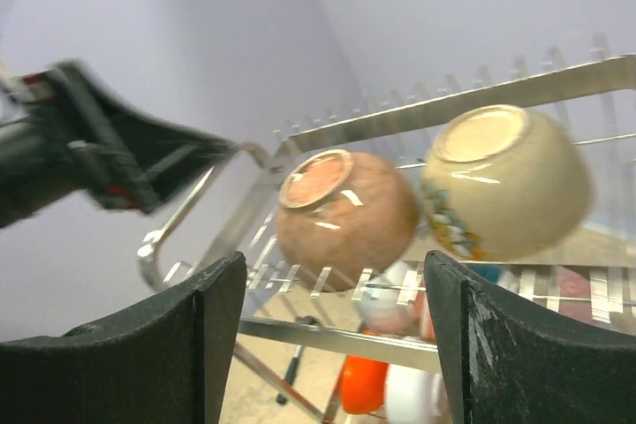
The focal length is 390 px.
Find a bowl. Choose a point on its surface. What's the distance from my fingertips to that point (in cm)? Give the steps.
Where the fingertips would meet: pixel (335, 257), depth ≈ 15.0 cm
Bowl: pixel (507, 185), depth ≈ 22.7 cm
Ahead = object depth − fingertip depth = 22.7 − 15.0 = 7.7 cm
Right of the fingertips ≈ 10.1 cm
Down from the fingertips ≈ -3.4 cm
Distance = √(ahead² + right² + down²) = √(7.7² + 10.1² + (-3.4)²) = 13.1 cm
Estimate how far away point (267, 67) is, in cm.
76.8
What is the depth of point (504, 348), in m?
0.079
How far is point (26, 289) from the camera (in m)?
0.655
